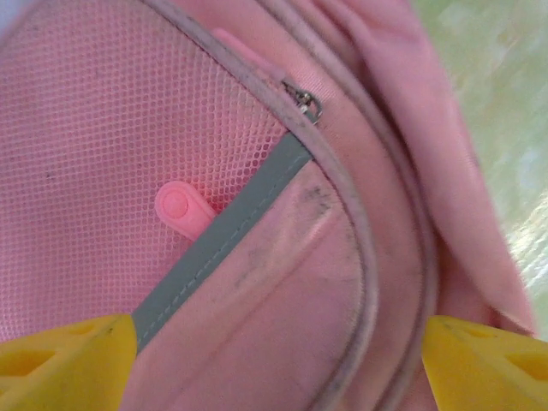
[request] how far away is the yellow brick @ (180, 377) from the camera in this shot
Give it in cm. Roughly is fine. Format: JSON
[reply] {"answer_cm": null}
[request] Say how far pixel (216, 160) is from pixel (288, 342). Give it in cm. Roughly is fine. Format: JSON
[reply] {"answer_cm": 6}
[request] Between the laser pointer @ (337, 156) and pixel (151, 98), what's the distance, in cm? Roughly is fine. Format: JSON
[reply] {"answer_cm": null}
